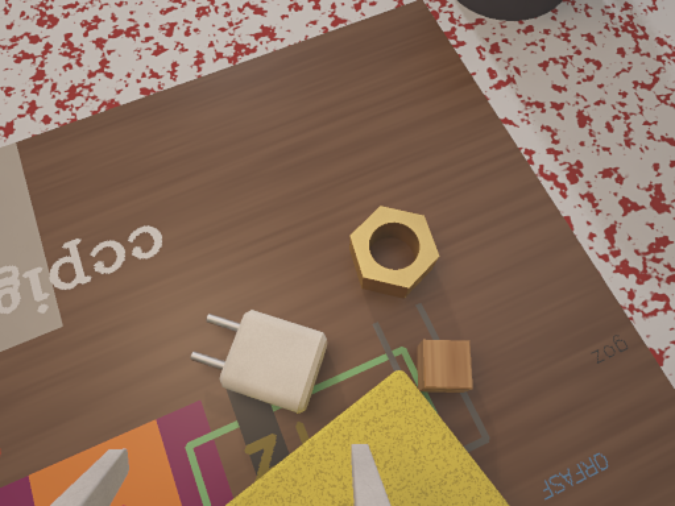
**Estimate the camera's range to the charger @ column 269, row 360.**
About 22.8 cm from the camera.

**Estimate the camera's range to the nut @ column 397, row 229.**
About 26.0 cm from the camera.

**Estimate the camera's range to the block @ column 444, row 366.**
About 22.6 cm from the camera.

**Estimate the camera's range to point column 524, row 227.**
About 27.2 cm from the camera.

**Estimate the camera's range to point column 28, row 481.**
About 23.2 cm from the camera.

